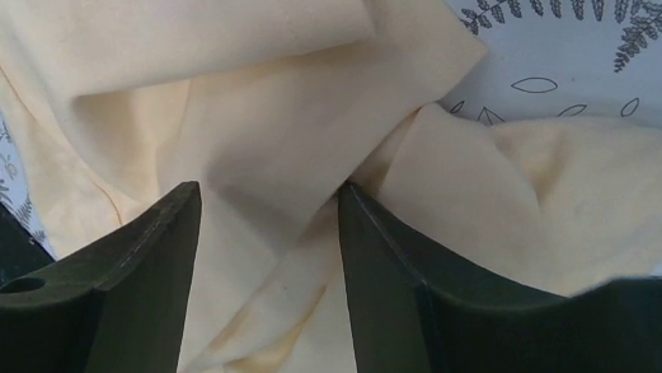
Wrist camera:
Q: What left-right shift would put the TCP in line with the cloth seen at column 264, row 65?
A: 1 millimeter to the left
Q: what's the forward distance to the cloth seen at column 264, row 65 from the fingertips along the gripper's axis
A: 31 millimeters
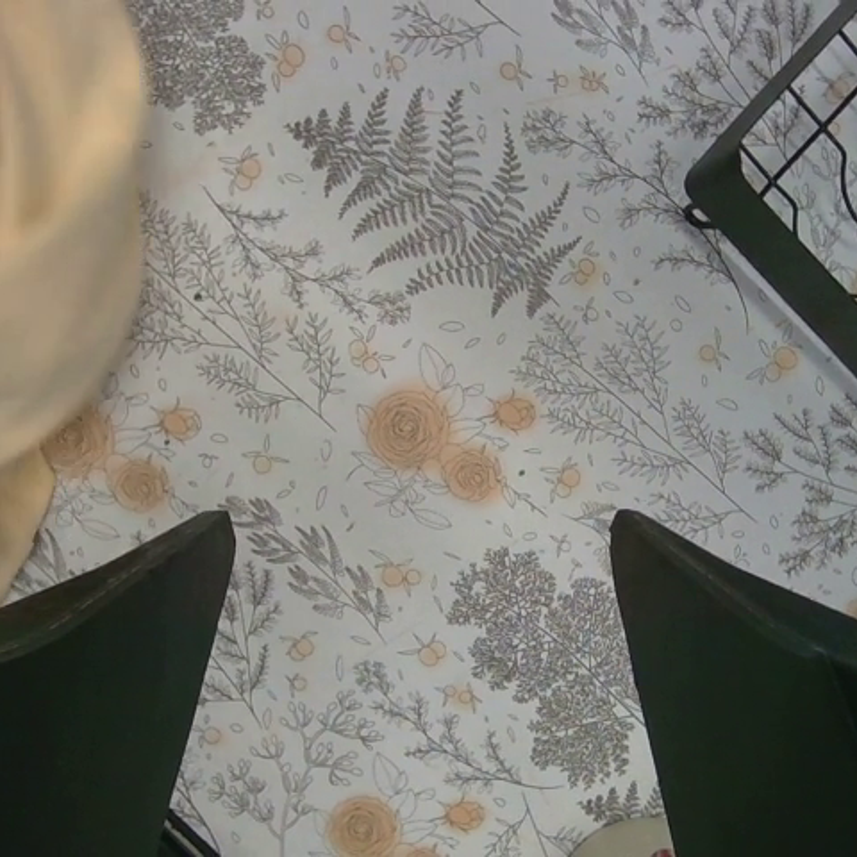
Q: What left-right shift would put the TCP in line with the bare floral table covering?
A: 7 millimeters to the right
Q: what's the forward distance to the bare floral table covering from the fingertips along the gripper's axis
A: 190 millimeters
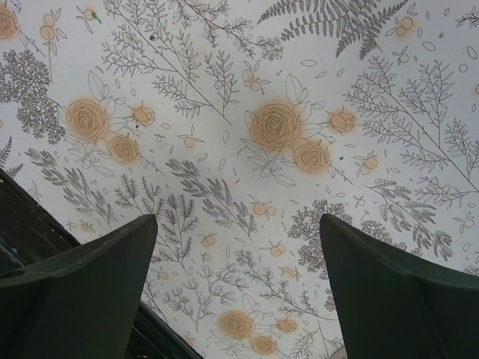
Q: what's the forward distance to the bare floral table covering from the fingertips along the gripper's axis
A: 124 millimeters
